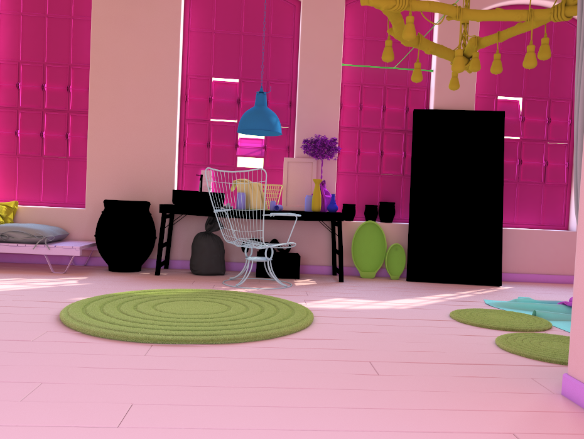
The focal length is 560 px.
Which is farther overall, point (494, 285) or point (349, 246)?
point (349, 246)

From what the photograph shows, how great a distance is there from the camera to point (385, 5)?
160 inches

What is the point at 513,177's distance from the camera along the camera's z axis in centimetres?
754

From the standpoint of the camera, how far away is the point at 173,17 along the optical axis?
23.0 ft

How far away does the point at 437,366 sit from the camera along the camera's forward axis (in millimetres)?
3202

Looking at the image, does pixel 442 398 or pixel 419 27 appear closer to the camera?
pixel 442 398

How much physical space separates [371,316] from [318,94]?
3530 millimetres

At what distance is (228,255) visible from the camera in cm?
714

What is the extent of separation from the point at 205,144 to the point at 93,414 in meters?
5.29

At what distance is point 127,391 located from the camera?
2.58 meters

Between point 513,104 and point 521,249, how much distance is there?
6.49 ft

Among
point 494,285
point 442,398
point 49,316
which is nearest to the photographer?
point 442,398

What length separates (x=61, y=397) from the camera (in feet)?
8.10

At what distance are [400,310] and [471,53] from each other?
250cm

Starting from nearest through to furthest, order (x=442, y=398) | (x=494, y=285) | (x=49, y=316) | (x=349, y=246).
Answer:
(x=442, y=398) → (x=49, y=316) → (x=494, y=285) → (x=349, y=246)

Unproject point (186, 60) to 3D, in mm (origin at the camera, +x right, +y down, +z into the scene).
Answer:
(-1362, -2042, 7232)

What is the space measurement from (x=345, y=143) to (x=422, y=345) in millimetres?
4156

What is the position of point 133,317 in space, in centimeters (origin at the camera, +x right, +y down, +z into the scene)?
(-110, 68, 389)

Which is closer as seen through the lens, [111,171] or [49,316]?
[49,316]

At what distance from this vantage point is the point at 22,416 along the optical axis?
7.34 ft

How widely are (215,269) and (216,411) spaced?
425cm

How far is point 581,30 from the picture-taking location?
9.44 feet

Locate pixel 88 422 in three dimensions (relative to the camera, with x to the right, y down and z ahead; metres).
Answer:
(-0.80, 0.80, 2.20)
